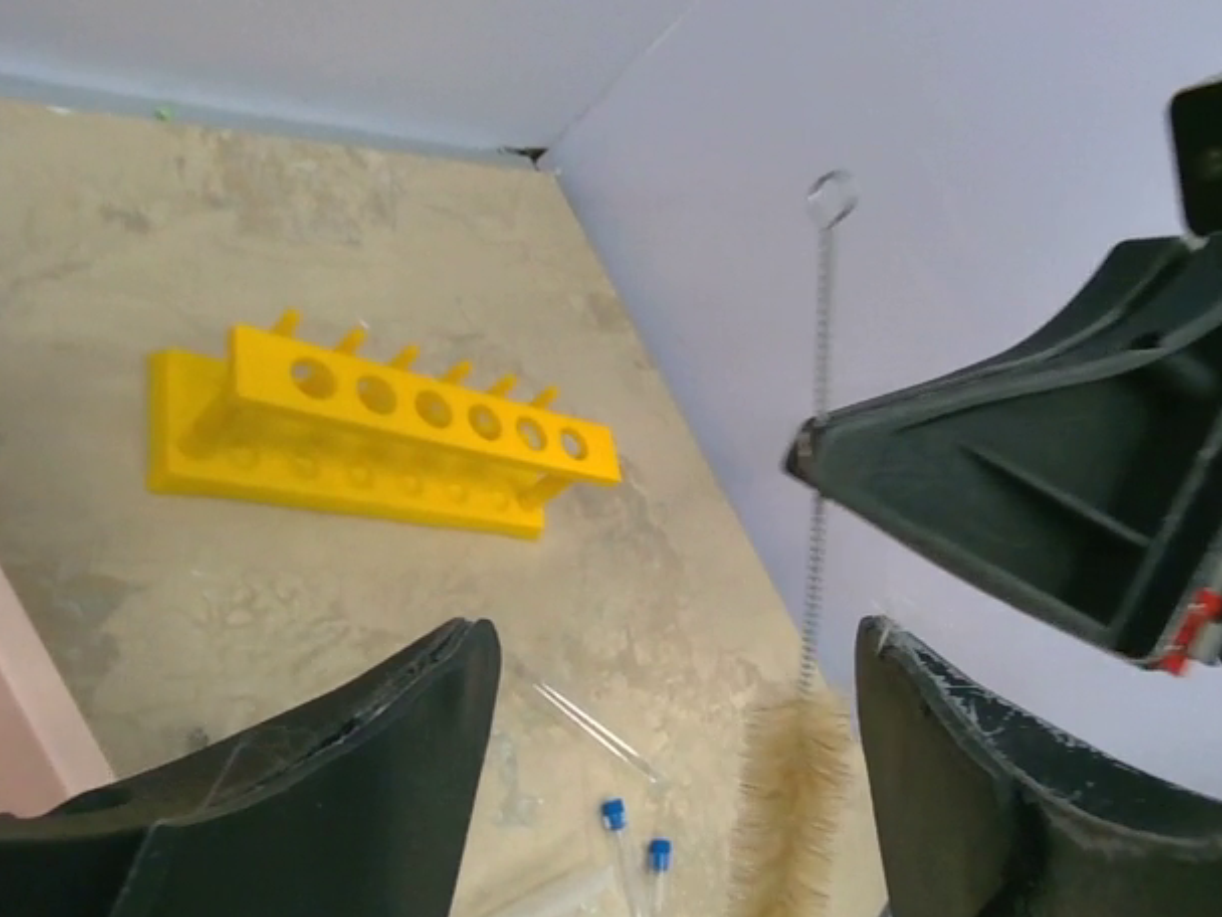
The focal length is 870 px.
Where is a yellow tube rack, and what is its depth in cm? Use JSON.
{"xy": [300, 427], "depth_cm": 42.0}
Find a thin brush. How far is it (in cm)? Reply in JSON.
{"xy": [796, 775], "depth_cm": 19.3}
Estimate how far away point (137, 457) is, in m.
0.412
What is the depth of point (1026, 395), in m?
0.185
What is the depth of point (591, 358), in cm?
72.5
